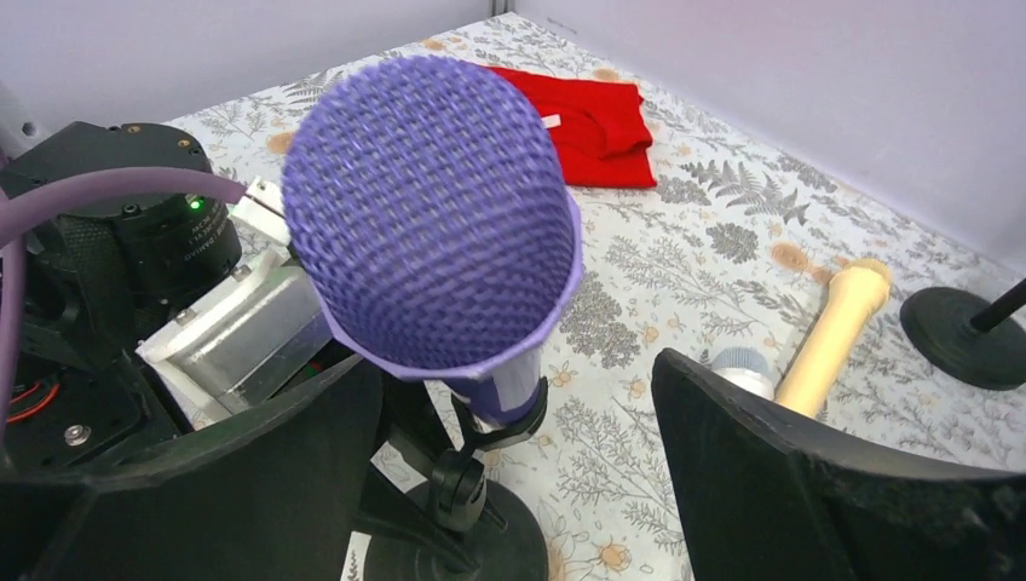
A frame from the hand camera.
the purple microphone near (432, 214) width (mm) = 50
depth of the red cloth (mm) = 615
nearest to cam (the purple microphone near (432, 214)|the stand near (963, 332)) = purple microphone
